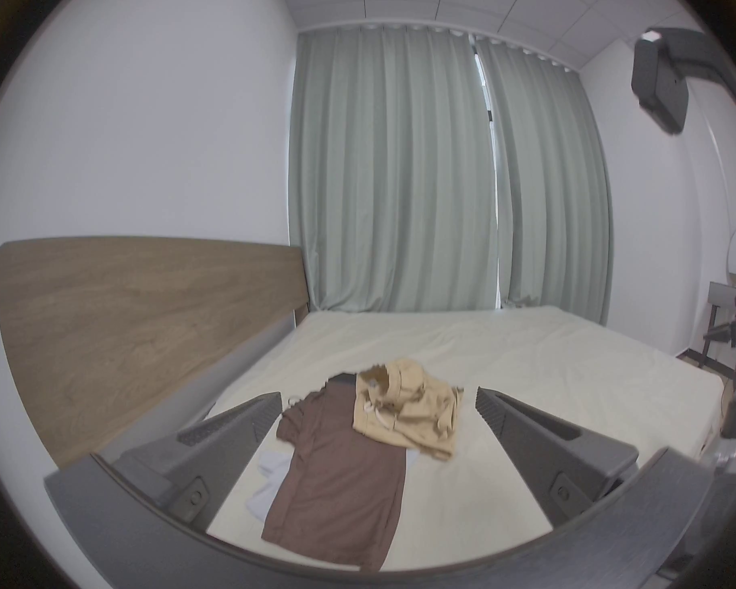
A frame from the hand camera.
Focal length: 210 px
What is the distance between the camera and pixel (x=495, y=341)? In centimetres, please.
Pixel (x=495, y=341) sits about 65.7 centimetres away.
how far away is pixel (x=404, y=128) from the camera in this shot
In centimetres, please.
Roughly 116.7 centimetres from the viewpoint.
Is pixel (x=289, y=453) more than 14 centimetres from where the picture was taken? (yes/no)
Yes.
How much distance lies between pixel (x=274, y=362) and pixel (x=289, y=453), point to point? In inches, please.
That's roughly 13.3 inches.
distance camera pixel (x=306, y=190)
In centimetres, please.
Around 127.6 centimetres.
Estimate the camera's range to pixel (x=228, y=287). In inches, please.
Around 26.4 inches.
